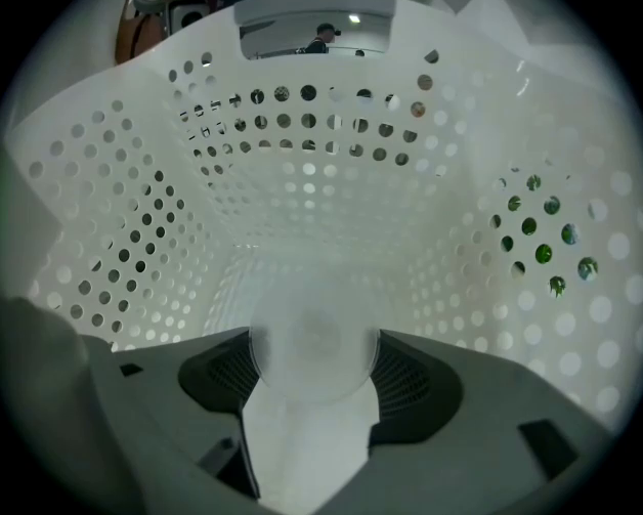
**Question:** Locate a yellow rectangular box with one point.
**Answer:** not in this picture

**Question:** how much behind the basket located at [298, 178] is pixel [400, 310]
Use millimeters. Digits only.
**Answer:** 35

